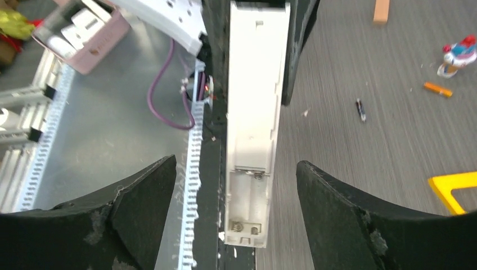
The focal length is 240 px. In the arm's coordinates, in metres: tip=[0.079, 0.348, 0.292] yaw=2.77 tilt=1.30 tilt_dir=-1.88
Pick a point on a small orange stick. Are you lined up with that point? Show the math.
Small orange stick: pixel (437, 89)
Where the gripper would land if it went straight down: (234, 163)
Error right in the picture ≈ 0.296 m
Error up in the picture ≈ 0.195 m
Picture right, in the arm's axes = (cos(yaw), sin(yaw)) = (cos(2.77), sin(2.77)) = (-0.932, 0.363)
Picture up, in the arm's axes = (-sin(yaw), cos(yaw)) = (-0.363, -0.932)
Move = error right * picture right + error up * picture up = 0.296 * (-0.932, 0.363) + 0.195 * (-0.363, -0.932) = (-0.347, -0.074) m
Goal = tip + move = (0.079, 0.348) + (-0.347, -0.074) = (-0.268, 0.274) m
Distance to move = sqrt((-0.347)^2 + (-0.074)^2) = 0.355 m
Lined up (within 0.02 m)? 0.355 >= 0.02, so no
